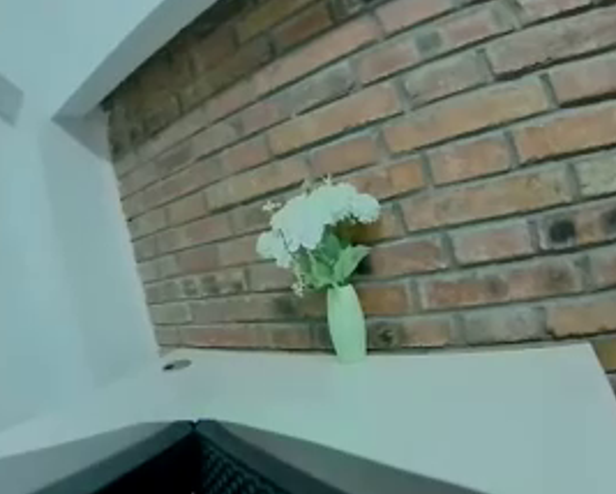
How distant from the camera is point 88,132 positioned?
76.5 centimetres

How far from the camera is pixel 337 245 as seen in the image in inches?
20.93

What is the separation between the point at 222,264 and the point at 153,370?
0.912 feet

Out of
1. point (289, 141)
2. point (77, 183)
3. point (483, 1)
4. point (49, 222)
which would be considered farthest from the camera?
point (77, 183)

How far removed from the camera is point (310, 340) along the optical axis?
632 millimetres

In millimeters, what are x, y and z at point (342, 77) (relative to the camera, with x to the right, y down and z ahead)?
(64, -264, 533)

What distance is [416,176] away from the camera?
20.28 inches

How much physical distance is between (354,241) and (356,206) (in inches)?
2.84

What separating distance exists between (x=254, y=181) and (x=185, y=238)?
224 millimetres

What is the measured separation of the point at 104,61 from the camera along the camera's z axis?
0.57m

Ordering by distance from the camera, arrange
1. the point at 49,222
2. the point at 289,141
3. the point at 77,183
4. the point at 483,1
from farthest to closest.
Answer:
the point at 77,183 → the point at 49,222 → the point at 289,141 → the point at 483,1

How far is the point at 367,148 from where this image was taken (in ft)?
1.77

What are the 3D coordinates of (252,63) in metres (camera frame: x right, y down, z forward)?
(-0.087, -0.337, 0.593)

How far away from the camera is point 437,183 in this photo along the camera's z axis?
50.5cm

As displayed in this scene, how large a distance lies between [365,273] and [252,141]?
30.6cm

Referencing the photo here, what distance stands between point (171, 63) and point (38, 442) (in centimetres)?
78.4

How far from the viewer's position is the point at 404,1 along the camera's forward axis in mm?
470

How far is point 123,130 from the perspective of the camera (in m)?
0.77

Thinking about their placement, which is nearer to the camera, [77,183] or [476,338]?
[476,338]

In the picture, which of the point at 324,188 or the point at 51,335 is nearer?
the point at 324,188

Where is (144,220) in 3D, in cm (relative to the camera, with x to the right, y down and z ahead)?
(-39.9, -6.8, 78.6)

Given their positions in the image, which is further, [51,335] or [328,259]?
[51,335]

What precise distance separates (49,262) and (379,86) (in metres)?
0.78
